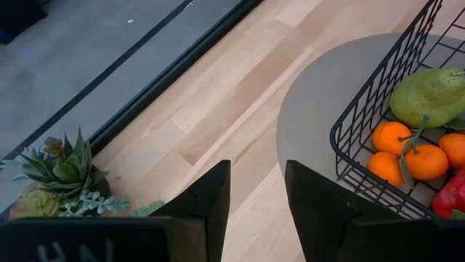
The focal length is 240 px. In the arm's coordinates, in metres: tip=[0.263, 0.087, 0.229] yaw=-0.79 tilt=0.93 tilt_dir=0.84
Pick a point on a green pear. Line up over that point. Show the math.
Green pear: at (432, 95)
Going straight down, the gripper lands at: (259, 246)
Offset right in the image ≈ 0.211 m
Offset up in the image ≈ 0.139 m
Image right, in the arm's axes = (cos(yaw), sin(yaw)) = (cos(-0.79), sin(-0.79)) = (0.704, -0.710)
Image up, in the arm's axes = (-sin(yaw), cos(yaw)) = (0.710, 0.704)
Move = offset right · image right + offset up · image up = 0.211 · (0.704, -0.710) + 0.139 · (0.710, 0.704) = (0.247, -0.052) m
New position = tip + move = (0.263, 0.087) + (0.247, -0.052) = (0.510, 0.035) m
Length of the move = √(0.247² + (-0.052)²) = 0.252 m
Lined up before moving (within 0.02 m)? 0.252 ≥ 0.02, so no
